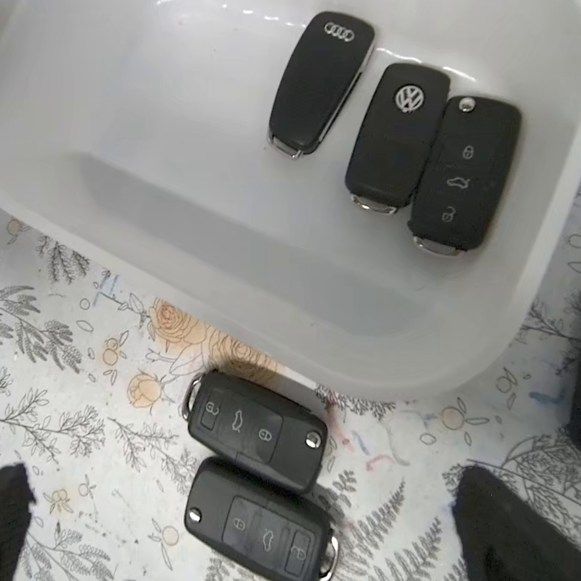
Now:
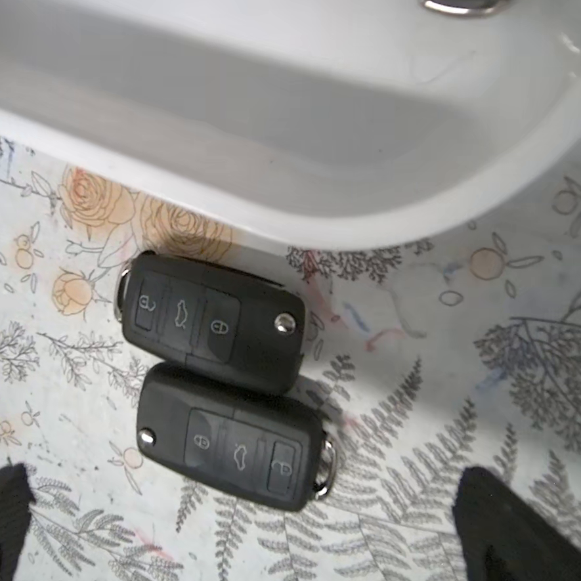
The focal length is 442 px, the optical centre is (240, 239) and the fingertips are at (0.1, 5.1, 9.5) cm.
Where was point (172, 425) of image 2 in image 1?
[217, 507]
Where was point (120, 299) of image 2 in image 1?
[188, 402]
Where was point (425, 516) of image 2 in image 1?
out of view
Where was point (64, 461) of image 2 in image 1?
[108, 532]
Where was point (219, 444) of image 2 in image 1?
[252, 527]
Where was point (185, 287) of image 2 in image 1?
[243, 400]
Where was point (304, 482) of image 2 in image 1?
[313, 567]
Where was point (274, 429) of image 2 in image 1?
[296, 520]
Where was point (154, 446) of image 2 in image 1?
[199, 524]
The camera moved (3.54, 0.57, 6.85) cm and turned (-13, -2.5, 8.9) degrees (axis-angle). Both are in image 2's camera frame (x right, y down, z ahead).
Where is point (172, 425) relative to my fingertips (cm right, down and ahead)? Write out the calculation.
In image 1: (217, 507)
Lens distortion: small
With the camera's turn undone = (217, 507) rotated by (13, 2.5, -8.9) degrees = (268, 384)
Disparity in x = 268 - 172 = 96 px
Pixels from centre = 268 - 240 = 28 px
Depth = (focal length * move right - pixels from centre * move ahead) / disparity = (442 * 3.54 - 28 * 6.85) / 96 = (1564.68 - 191.8) / 96 = 1372.88 / 96 = 14.3 cm
Right of the camera ≈ -2.2 cm
Down from the camera ≈ 5.6 cm
From the fingertips = (right, down, depth) - fingertips = (-2.2, 5.6, 14.3) - (0.1, 5.1, 9.5) = (-2.3, 0.5, 4.8) cm
Between the fingers? no
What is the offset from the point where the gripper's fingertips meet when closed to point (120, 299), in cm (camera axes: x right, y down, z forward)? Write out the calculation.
In image 1: (188, 402)
Lens distortion: small
With the camera's turn undone = (188, 402) rotated by (13, 2.5, -8.9) degrees = (227, 299)
Disparity in x = 227 - 120 = 107 px
Pixels from centre = 227 - 240 = -13 px
Depth = (focal length * move right - pixels from centre * move ahead) / disparity = (442 * 3.54 - (-13) * 6.85) / 107 = (1564.68 - (-89.05)) / 107 = 1653.73 / 107 = 15.5 cm
Right of the camera ≈ -4.2 cm
Down from the camera ≈ 1.9 cm
From the fingertips = (right, down, depth) - fingertips = (-4.2, 1.9, 15.5) - (0.1, 5.1, 9.5) = (-4.3, -3.2, 6.0) cm
Between the fingers? no
